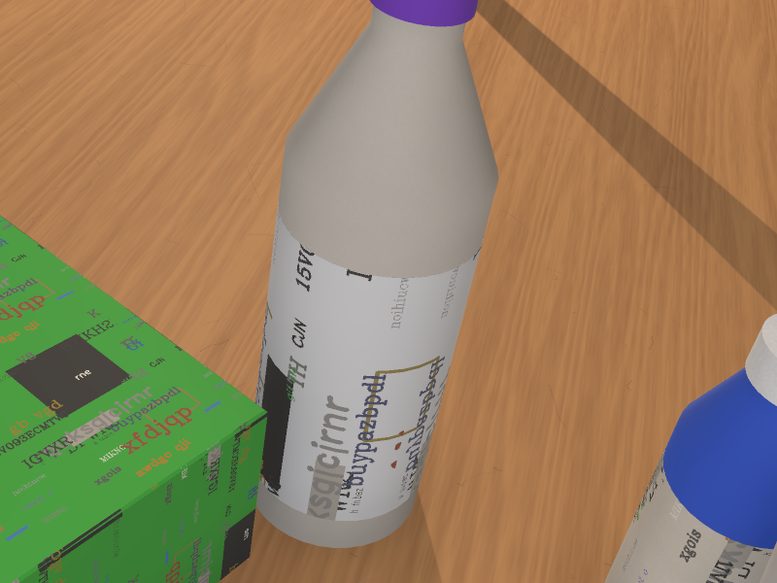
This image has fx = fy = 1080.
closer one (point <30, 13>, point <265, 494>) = point <265, 494>
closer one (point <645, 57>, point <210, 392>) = point <210, 392>
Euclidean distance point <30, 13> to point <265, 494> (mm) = 418
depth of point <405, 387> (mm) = 345
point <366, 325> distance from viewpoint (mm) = 324
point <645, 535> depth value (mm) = 339
